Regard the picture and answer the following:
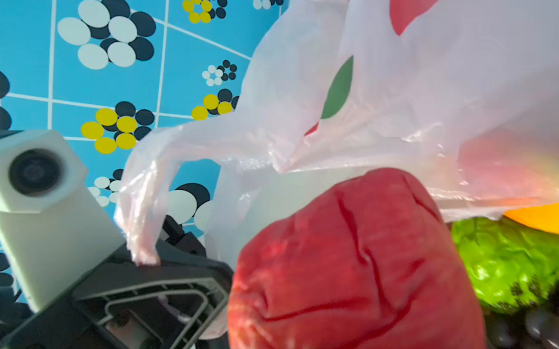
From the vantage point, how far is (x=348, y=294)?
0.07 meters

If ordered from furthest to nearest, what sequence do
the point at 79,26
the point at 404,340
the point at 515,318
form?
1. the point at 79,26
2. the point at 515,318
3. the point at 404,340

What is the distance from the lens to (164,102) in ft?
2.01

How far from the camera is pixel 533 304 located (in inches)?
5.73

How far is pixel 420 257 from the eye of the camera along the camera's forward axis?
66 millimetres

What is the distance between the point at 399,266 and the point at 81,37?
601mm

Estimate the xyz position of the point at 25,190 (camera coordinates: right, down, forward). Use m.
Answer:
(-0.114, 0.007, 0.178)

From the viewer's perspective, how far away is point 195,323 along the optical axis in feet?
0.58

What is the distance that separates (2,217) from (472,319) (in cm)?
20.7

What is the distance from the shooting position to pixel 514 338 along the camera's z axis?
0.510ft

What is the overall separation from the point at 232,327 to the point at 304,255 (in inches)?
0.94

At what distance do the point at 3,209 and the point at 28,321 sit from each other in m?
0.05

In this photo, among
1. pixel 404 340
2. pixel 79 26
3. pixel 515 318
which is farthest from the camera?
pixel 79 26

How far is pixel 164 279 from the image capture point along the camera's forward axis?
0.17 meters

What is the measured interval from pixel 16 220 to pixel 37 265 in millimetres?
23

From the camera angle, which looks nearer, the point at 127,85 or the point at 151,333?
the point at 151,333

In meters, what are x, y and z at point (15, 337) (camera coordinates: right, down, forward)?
(-0.112, 0.067, 0.171)

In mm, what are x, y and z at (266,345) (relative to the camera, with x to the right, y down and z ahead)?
(-2, 36, 72)

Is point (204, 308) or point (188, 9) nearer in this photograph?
point (204, 308)

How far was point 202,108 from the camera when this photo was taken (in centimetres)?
64.0

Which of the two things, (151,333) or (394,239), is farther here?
(151,333)

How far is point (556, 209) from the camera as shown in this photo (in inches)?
5.05

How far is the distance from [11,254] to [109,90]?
1.463 ft
